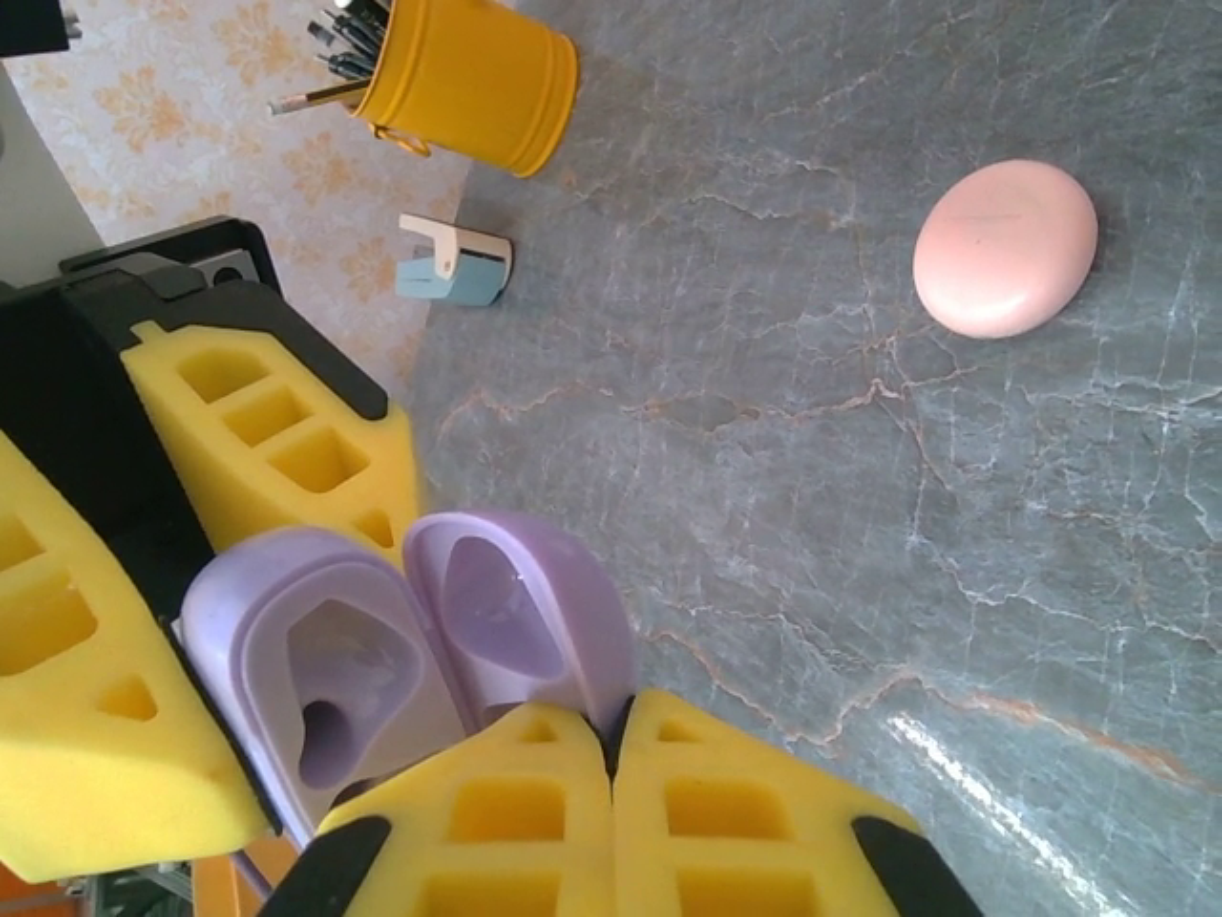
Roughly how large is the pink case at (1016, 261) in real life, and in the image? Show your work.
Real span ≈ 4.7 cm
Opposite edges: (947, 192), (1062, 307)
Apparent span = √((1062 − 947)² + (307 − 192)²) = 163 px
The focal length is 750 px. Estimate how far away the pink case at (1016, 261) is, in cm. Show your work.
Distance = focal length × real span ÷ apparent span = 750 × 4.7 ÷ 163 = 21.6 cm
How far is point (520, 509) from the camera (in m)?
0.454
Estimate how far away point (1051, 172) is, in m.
0.197
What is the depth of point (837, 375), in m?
0.269
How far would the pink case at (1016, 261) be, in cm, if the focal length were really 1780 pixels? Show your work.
Distance = focal length × real span ÷ apparent span = 1780 × 4.7 ÷ 163 = 51.3 cm
